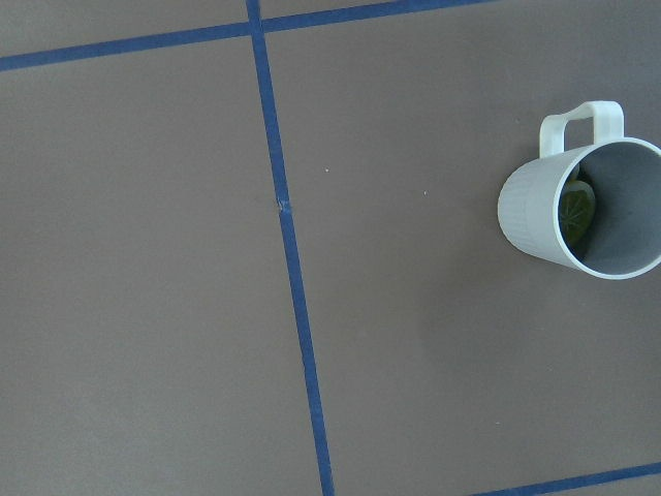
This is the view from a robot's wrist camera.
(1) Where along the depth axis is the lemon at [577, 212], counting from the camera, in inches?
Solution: 14.3 in
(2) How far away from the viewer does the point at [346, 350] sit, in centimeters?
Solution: 38.3 cm
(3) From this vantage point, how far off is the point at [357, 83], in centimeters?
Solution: 36.5 cm
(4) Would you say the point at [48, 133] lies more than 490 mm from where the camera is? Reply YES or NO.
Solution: NO
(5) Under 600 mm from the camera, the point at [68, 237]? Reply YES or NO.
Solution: YES
